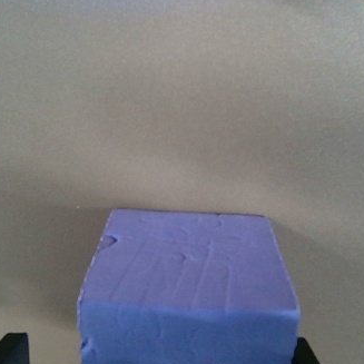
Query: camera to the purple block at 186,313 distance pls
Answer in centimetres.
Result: From the lens, the purple block at 186,313 is about 11.0 cm away.
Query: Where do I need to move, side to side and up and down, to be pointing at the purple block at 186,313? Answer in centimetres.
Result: To point right at the purple block at 186,313, I need to shift 1.1 cm right and 3.7 cm up.
